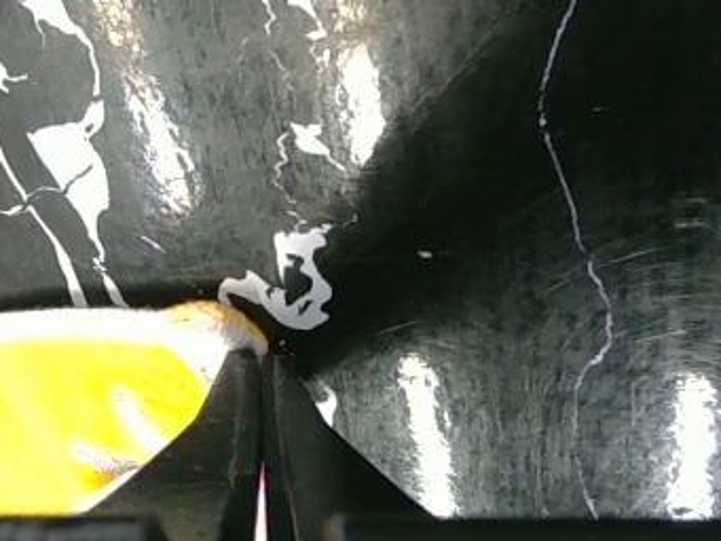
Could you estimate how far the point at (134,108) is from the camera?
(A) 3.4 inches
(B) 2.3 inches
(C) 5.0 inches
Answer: (C) 5.0 inches
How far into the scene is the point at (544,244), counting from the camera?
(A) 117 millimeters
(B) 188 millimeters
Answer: (A) 117 millimeters
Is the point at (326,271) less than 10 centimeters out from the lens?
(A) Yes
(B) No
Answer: (B) No
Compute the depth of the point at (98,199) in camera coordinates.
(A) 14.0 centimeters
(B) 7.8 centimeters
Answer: (A) 14.0 centimeters
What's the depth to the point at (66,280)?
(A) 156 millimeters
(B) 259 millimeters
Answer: (A) 156 millimeters
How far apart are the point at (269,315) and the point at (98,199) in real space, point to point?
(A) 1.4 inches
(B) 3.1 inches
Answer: (A) 1.4 inches
